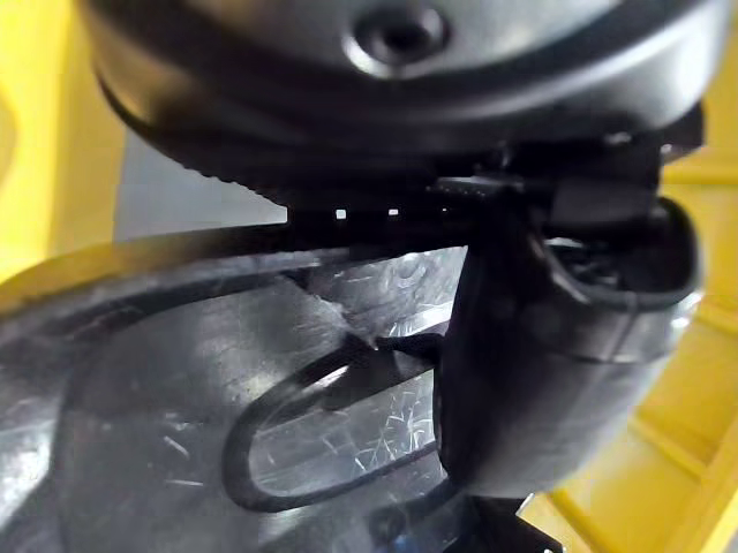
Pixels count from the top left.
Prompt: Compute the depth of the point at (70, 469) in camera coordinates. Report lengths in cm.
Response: 6.3 centimetres

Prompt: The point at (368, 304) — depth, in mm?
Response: 84 millimetres

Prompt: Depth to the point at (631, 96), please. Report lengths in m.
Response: 0.045 metres

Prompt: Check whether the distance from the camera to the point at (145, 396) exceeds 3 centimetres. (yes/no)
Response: yes

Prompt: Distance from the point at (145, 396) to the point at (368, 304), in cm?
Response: 4.9 centimetres

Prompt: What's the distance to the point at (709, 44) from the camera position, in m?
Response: 0.042 metres

